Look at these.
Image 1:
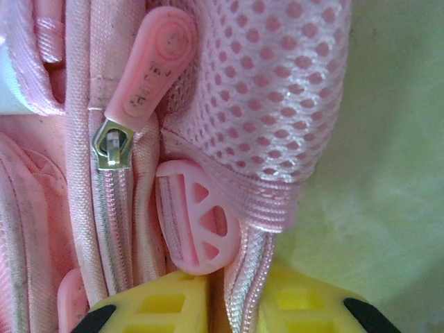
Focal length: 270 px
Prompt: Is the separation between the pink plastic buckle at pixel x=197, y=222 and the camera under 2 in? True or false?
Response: false

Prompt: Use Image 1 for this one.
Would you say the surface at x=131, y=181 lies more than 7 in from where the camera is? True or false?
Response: false

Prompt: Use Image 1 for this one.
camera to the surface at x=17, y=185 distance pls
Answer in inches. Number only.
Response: 3.6

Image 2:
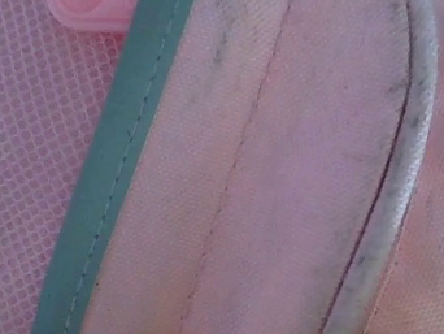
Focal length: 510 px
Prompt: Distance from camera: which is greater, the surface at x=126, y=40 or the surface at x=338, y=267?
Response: surface at x=126, y=40

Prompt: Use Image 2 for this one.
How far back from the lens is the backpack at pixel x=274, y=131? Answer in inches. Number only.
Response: 3.7

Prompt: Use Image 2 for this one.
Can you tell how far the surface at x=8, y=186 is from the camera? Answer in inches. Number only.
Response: 4.1

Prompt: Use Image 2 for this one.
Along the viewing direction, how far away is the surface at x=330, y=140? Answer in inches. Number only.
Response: 3.4

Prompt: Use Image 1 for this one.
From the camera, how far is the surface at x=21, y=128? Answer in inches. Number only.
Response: 3.9

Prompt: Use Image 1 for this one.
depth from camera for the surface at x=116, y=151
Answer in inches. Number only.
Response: 2.8

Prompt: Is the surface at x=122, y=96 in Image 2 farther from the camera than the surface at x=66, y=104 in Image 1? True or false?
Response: true

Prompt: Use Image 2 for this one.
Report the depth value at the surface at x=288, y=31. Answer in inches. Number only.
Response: 3.8

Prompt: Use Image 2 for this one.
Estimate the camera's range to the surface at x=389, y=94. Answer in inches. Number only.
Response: 3.2

